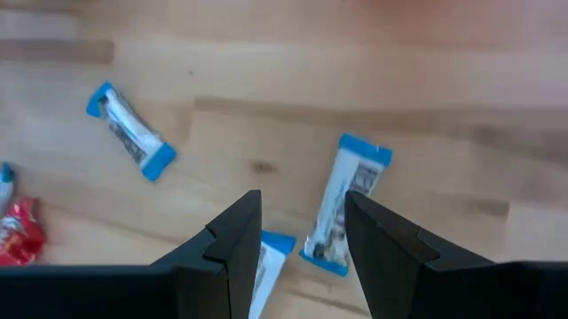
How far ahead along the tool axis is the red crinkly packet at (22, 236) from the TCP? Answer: 0.128 metres
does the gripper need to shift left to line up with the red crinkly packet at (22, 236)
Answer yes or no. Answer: yes
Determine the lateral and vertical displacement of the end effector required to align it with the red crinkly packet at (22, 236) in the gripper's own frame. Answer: 0.253 metres left; 0.107 metres down
